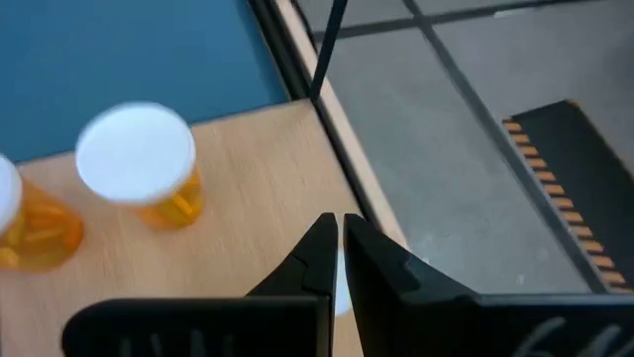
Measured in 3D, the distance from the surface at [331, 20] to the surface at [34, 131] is 231mm.
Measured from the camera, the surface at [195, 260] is 184mm away.
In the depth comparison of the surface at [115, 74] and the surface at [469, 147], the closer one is the surface at [115, 74].
